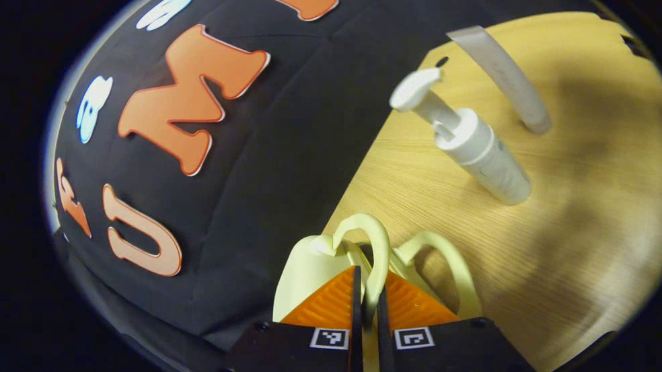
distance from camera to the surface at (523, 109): 0.169m
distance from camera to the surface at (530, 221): 0.163m
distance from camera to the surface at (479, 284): 0.185m
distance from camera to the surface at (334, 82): 0.598m
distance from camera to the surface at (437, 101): 0.140m
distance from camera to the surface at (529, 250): 0.149m
